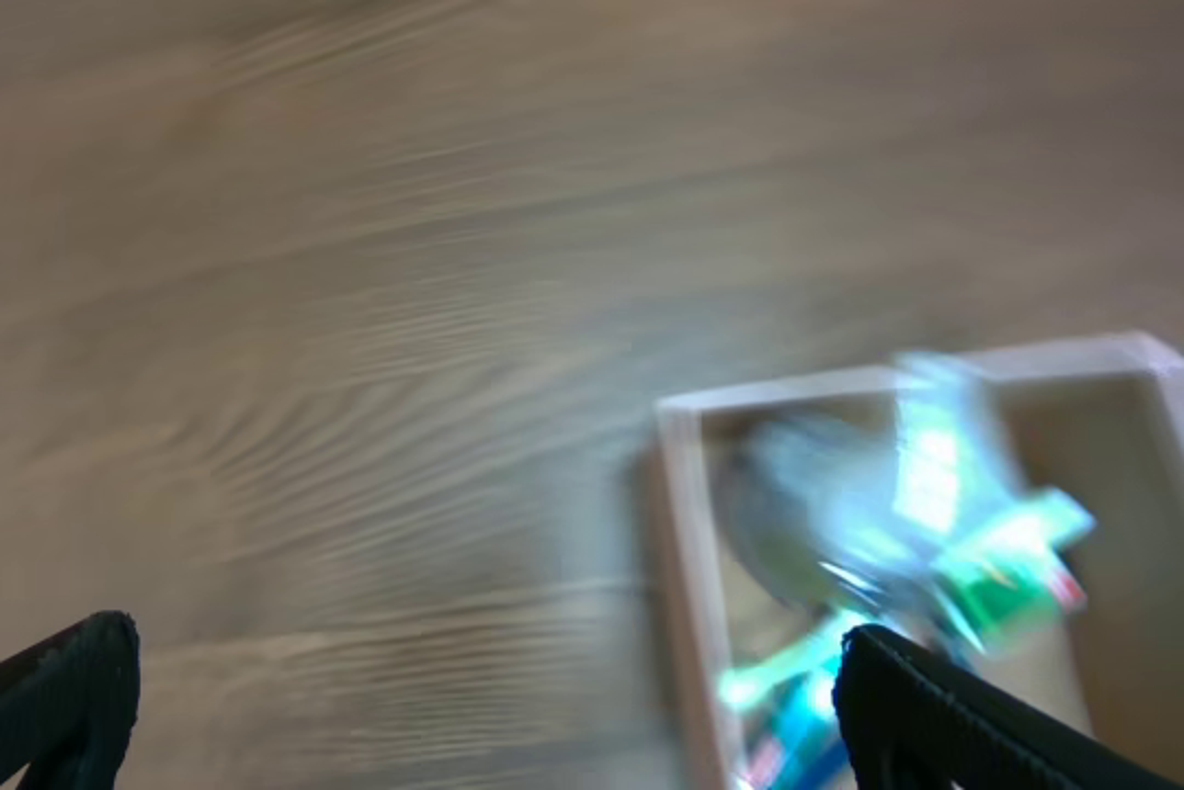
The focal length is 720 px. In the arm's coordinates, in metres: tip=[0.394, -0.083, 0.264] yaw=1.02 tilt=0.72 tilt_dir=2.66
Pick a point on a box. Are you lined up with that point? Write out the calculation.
Box: pixel (1093, 393)
Where the gripper would land if lowered vertically: (521, 603)
Error right in the image ≈ 0.240 m
Error up in the image ≈ 0.087 m
Image right, in the arm's axes = (cos(yaw), sin(yaw)) = (cos(1.02), sin(1.02)) = (0.523, 0.852)
Image up, in the arm's axes = (-sin(yaw), cos(yaw)) = (-0.852, 0.523)
Move = error right * image right + error up * image up = 0.240 * (0.523, 0.852) + 0.087 * (-0.852, 0.523) = (0.051, 0.250) m
New position = tip + move = (0.394, -0.083) + (0.051, 0.250) = (0.445, 0.167) m
Distance to move = sqrt(0.051^2 + 0.250^2) = 0.255 m
Lined up (within 0.02 m)? 0.255 >= 0.02, so no
